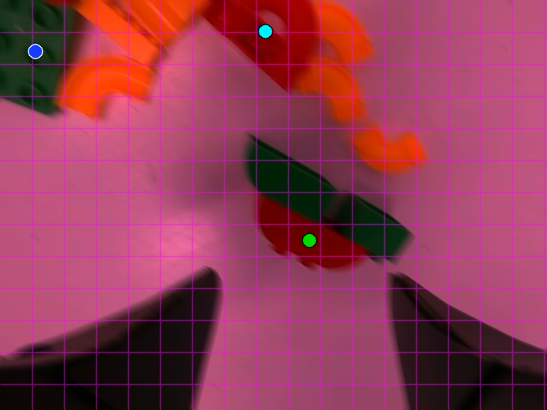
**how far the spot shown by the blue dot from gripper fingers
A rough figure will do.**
14 centimetres

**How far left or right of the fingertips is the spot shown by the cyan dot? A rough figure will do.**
2 centimetres to the left

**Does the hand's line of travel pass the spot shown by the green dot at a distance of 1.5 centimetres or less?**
no

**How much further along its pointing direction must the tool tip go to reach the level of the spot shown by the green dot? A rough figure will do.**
4 centimetres

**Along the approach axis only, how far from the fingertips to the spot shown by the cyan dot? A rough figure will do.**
9 centimetres

